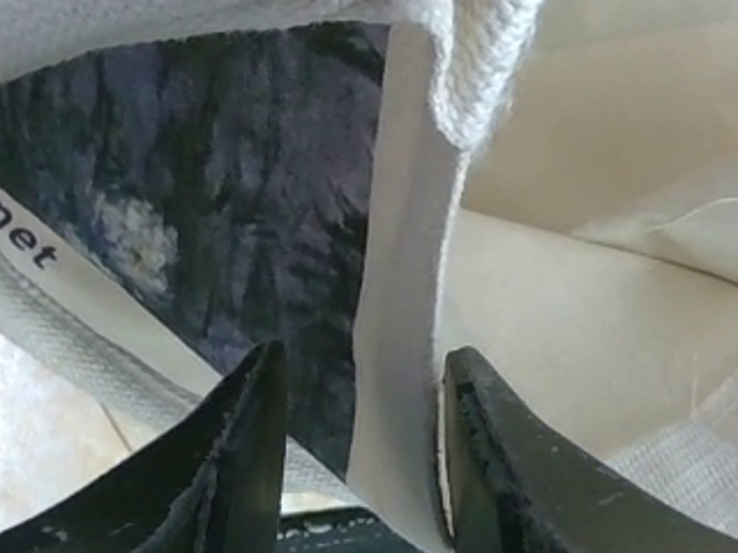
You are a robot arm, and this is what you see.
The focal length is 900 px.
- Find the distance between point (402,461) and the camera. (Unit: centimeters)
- 13.5 cm
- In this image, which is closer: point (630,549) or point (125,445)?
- Point (630,549)
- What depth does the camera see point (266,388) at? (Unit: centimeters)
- 12.8 cm
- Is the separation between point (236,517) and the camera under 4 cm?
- No
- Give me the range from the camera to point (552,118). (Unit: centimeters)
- 37.8 cm
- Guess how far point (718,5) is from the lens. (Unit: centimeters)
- 34.2 cm
